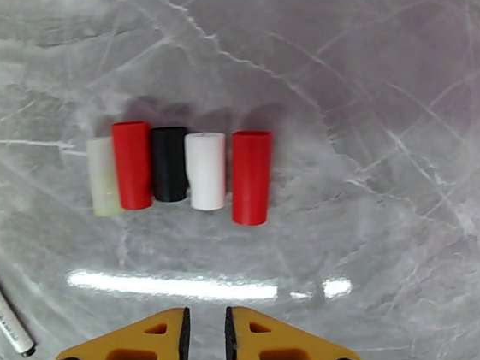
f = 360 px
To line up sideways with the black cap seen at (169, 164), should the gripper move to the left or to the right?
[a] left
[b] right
a
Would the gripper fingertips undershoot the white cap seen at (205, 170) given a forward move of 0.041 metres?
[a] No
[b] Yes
b
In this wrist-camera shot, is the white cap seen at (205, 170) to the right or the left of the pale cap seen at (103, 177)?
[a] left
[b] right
b
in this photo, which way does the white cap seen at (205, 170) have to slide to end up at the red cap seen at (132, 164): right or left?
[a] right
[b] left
b
